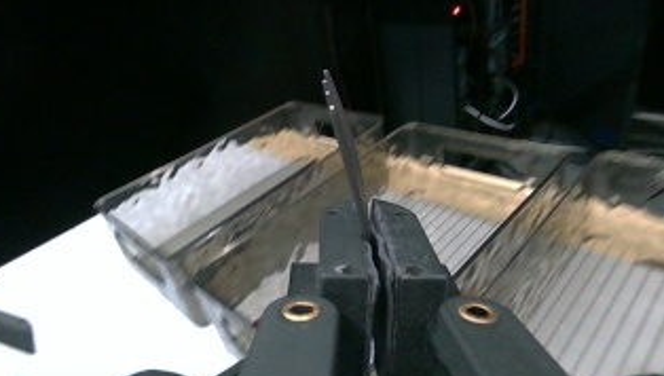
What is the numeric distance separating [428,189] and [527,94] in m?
1.60

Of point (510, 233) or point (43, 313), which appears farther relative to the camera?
point (43, 313)

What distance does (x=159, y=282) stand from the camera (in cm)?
38.9

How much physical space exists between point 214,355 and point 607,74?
5.016 feet

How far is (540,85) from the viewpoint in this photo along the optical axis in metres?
1.87

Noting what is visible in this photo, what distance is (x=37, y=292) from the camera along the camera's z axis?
46.0 cm

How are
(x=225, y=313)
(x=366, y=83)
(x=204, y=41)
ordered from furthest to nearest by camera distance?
(x=366, y=83) → (x=204, y=41) → (x=225, y=313)

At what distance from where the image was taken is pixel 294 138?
586mm

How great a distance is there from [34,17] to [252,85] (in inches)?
22.27

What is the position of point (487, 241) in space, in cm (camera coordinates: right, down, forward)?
(9.5, 3.3, 28.5)

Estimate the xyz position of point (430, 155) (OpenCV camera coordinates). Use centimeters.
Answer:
(9.5, -3.2, 45.3)

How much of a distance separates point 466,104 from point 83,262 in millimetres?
1367

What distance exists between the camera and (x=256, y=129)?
552 millimetres

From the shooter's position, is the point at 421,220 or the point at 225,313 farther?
the point at 421,220

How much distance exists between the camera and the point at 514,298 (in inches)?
11.50

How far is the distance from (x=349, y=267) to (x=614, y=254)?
1.166 ft

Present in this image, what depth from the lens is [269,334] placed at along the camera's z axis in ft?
0.20

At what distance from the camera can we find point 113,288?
441mm

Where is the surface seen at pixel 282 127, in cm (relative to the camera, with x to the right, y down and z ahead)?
(-6.2, -7.5, 57.4)

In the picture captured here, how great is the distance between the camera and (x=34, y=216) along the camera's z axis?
983mm

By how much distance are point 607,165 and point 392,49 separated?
122.0 cm

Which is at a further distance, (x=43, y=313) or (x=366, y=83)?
(x=366, y=83)

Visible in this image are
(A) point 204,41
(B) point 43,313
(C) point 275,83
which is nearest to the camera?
(B) point 43,313
